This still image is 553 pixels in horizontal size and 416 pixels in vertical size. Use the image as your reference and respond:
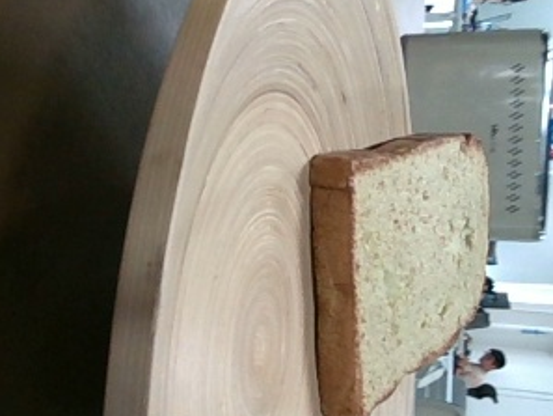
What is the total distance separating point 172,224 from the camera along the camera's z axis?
0.399 ft

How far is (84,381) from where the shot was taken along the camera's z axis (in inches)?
7.88

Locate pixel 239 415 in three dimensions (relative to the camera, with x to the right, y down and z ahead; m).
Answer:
(-0.013, 0.068, 0.239)

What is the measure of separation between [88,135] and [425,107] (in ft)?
2.289

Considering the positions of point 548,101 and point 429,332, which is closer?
point 429,332

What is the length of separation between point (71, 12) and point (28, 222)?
0.192ft

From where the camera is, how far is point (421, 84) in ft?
2.798

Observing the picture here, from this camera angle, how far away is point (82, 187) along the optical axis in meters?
0.195

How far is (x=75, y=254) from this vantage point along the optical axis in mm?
193

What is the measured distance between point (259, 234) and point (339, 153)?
6.5 centimetres

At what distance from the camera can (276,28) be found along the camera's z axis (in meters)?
0.223

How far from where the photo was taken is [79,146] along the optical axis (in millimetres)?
193

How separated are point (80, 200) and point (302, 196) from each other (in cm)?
11.5

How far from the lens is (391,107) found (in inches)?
13.49

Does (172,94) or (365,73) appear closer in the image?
(172,94)

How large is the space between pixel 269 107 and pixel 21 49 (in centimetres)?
9.3

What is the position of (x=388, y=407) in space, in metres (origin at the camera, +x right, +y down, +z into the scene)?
(0.053, 0.097, 0.362)

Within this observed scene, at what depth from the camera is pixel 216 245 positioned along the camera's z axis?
0.212 meters

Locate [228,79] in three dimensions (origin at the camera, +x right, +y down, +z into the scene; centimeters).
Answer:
(-1.3, -3.5, 19.6)

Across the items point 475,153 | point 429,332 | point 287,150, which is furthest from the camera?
point 475,153

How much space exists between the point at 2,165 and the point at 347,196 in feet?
0.526

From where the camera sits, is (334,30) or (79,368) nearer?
(79,368)

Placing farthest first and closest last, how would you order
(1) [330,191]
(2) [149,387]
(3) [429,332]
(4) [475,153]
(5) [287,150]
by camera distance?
(4) [475,153]
(3) [429,332]
(1) [330,191]
(5) [287,150]
(2) [149,387]
